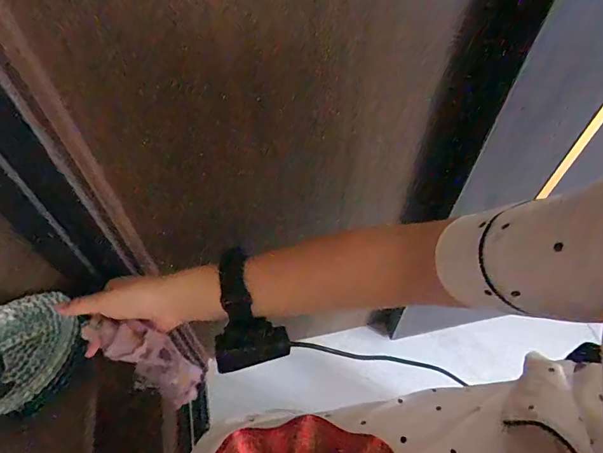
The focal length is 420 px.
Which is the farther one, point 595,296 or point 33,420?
point 33,420

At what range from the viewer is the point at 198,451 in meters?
0.375

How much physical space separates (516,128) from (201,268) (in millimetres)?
343

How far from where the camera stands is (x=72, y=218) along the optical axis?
385 mm

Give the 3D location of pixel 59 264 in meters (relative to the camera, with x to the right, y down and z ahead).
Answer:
(-0.237, 0.037, 0.416)

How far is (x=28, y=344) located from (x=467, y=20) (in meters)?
0.486

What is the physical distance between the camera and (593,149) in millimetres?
477

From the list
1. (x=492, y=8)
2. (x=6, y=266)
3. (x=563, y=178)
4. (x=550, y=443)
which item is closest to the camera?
(x=492, y=8)

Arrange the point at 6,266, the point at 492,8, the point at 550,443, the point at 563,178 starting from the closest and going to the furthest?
the point at 492,8
the point at 550,443
the point at 6,266
the point at 563,178

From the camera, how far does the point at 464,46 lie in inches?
12.20

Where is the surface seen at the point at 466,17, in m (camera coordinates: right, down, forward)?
(0.102, -0.129, 0.262)

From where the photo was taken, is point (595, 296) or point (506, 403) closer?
point (595, 296)

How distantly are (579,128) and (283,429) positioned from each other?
417 mm

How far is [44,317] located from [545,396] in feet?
1.621

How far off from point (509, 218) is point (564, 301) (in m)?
0.063

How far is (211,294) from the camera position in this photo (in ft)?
1.352

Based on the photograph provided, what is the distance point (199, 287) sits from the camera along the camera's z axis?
41.0 cm

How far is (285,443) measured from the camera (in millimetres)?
323

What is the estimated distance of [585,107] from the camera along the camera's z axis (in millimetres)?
421

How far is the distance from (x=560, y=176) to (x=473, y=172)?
110 millimetres

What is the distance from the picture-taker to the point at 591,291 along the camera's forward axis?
267 mm

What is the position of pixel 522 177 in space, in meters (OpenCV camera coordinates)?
(0.262, -0.058, 0.503)
